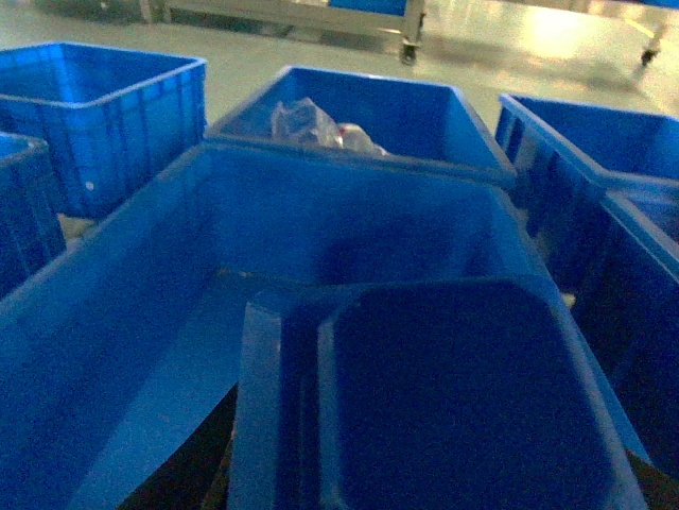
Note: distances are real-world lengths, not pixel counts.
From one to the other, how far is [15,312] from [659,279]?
18.32 inches

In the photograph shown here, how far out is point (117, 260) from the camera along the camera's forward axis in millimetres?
306

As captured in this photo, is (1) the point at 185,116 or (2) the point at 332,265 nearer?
(2) the point at 332,265

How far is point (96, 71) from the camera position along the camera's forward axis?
869 mm

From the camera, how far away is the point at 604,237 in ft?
1.491

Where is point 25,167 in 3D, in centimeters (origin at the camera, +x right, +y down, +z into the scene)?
(-30.2, -9.1, 39.6)

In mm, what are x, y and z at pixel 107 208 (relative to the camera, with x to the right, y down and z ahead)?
(-340, -79, 598)

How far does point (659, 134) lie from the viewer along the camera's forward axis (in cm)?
83.8

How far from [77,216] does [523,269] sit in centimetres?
58.4

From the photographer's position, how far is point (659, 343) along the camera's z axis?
1.192 feet

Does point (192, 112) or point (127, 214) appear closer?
point (127, 214)

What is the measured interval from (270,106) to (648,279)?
573mm

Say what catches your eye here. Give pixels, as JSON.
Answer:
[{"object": "blue bin", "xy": [319, 223]}, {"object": "clear bag", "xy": [309, 121]}]

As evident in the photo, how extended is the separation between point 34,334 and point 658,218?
0.567m

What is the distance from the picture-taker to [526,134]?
27.69 inches

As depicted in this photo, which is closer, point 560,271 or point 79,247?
point 79,247

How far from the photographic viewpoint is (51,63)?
0.833 metres

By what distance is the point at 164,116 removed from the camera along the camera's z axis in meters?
0.720
